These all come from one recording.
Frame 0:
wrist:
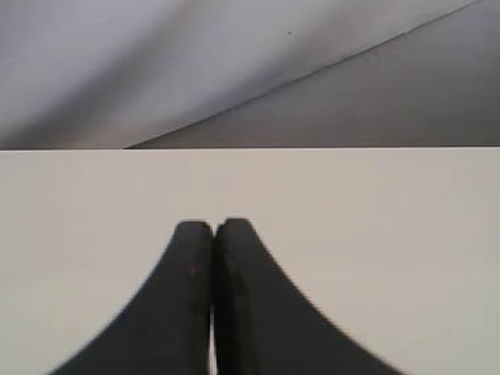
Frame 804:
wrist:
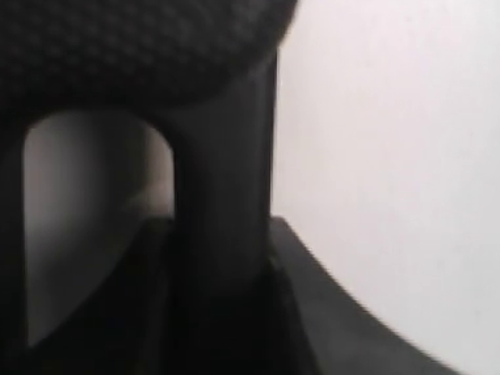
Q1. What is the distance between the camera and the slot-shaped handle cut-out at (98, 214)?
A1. 13.0 cm.

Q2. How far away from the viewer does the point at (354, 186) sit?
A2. 14.2 cm.

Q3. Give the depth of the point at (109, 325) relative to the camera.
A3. 8.0 cm.

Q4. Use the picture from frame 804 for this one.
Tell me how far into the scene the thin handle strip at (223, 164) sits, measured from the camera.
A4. 8.8 cm.

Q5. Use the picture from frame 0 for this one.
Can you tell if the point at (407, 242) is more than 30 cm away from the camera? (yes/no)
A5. Yes.

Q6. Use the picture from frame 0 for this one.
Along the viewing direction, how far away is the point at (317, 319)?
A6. 8.5 cm.

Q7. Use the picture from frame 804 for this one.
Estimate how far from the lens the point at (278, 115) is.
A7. 13.3 cm.

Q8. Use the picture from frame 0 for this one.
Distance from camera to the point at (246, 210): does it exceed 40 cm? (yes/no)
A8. Yes.

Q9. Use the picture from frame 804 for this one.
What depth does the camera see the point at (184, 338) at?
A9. 7.7 cm.

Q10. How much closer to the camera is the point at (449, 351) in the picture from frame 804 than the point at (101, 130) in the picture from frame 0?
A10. 81.5 cm.

